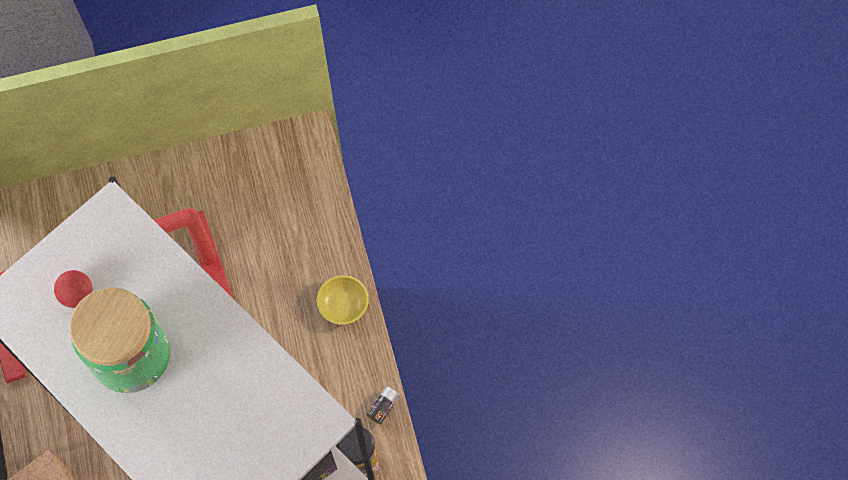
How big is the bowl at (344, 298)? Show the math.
Physical span ≈ 7.6 cm
Edges: (319, 311), (365, 288)
Span in pixels = √((365 − 319)² + (311 − 288)²) = 51 px
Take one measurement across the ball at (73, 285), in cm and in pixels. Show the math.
Physical span ≈ 3.8 cm
Edges: (58, 300), (85, 274)
Span in pixels = √((85 − 58)² + (300 − 274)²) = 37 px
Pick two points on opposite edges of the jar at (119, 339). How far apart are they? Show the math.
Physical span ≈ 8.1 cm
Edges: (84, 363), (154, 317)
Span in pixels = √((154 − 84)² + (363 − 317)²) = 84 px
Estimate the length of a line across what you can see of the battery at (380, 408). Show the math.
Physical span ≈ 5.1 cm
Edges: (373, 419), (393, 390)
Span in pixels = √((393 − 373)² + (419 − 390)²) = 35 px
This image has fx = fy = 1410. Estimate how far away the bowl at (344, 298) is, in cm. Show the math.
Distance from the camera = focal length × physical span ÷ span in pixels = 1410 × 7.6 ÷ 51 = 210.1 cm
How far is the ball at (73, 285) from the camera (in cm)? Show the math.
Distance from the camera = focal length × physical span ÷ span in pixels = 1410 × 3.8 ÷ 37 = 144.8 cm
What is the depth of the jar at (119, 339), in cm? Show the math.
Distance from the camera = focal length × physical span ÷ span in pixels = 1410 × 8.1 ÷ 84 = 136.0 cm
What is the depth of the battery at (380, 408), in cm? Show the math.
Distance from the camera = focal length × physical span ÷ span in pixels = 1410 × 5.1 ÷ 35 = 205.5 cm
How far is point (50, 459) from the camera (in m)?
1.965
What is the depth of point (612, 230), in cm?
312.1
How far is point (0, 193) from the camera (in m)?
2.208
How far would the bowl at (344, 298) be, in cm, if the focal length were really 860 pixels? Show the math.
Distance from the camera = focal length × physical span ÷ span in pixels = 860 × 7.6 ÷ 51 = 128.2 cm
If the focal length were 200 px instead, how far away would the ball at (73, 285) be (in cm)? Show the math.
Distance from the camera = focal length × physical span ÷ span in pixels = 200 × 3.8 ÷ 37 = 20.5 cm
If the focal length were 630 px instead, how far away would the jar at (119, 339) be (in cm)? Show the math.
Distance from the camera = focal length × physical span ÷ span in pixels = 630 × 8.1 ÷ 84 = 60.8 cm
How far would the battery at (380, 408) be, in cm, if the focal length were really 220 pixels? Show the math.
Distance from the camera = focal length × physical span ÷ span in pixels = 220 × 5.1 ÷ 35 = 32.1 cm
